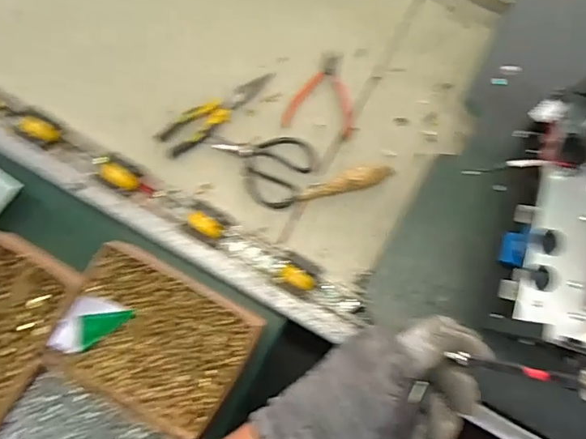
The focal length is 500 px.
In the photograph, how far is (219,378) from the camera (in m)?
0.598

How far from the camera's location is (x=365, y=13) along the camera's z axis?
817 mm

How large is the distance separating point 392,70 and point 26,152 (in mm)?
540

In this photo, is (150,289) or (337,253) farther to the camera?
(337,253)

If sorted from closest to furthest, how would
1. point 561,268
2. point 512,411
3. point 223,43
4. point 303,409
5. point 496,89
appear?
point 303,409
point 561,268
point 512,411
point 496,89
point 223,43

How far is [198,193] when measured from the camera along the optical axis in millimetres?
742

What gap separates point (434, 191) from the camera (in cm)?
64.9

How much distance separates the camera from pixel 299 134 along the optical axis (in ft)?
2.473

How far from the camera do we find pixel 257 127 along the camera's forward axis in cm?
76.3

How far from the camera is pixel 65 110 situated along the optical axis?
83.8cm

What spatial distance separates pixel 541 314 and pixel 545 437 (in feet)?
0.663

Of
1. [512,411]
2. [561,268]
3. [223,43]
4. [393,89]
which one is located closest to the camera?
[561,268]

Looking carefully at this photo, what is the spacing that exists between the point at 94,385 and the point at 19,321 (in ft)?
0.423

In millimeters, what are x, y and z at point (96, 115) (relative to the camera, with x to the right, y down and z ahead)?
(-327, -177, 848)

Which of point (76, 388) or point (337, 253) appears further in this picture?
point (337, 253)

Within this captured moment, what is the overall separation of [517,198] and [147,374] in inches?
19.93

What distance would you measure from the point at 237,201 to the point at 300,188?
9.4 cm

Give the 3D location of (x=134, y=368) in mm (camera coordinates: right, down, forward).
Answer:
(-180, 169, 609)

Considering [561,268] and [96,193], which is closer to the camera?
[561,268]

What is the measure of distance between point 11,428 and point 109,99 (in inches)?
19.64

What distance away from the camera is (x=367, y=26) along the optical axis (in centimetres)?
82.2

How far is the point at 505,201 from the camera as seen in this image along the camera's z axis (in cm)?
64.0

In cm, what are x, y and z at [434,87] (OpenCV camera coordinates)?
(22.1, -20.8, 74.2)
